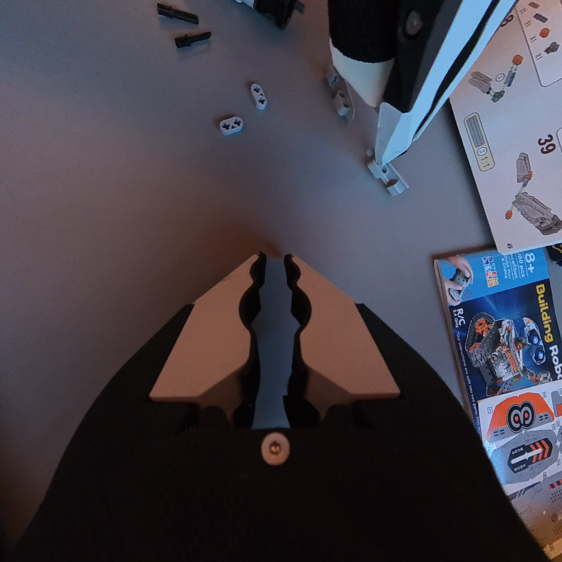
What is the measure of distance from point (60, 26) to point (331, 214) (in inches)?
7.37

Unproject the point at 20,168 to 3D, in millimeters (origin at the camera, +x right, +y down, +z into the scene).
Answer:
(-132, -57, 123)

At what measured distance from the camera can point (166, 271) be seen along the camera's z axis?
0.139 meters

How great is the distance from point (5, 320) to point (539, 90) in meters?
0.355

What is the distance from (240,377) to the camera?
0.069m

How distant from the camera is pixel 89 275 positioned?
12.8 centimetres

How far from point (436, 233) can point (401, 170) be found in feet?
0.188

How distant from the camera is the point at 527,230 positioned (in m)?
0.196

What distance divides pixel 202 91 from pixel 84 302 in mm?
143

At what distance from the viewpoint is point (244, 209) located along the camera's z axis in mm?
155

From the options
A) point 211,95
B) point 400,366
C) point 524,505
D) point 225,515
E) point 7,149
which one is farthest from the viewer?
point 524,505

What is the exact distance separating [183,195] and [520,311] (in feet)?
0.929

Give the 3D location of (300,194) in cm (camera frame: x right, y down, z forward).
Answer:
(1.3, -5.9, 16.7)

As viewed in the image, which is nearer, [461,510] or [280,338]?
[461,510]

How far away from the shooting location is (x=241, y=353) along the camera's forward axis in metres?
0.076

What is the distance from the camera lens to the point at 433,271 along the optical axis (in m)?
0.195

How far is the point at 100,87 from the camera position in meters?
0.137

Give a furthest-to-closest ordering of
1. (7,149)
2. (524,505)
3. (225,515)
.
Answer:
(524,505) → (7,149) → (225,515)

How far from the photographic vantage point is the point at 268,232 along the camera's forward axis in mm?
159

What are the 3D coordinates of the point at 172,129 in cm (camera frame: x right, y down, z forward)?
(-6.5, -9.1, 14.6)

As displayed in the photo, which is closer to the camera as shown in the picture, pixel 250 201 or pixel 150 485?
pixel 150 485

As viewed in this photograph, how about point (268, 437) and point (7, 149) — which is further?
point (7, 149)

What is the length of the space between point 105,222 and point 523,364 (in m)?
0.324
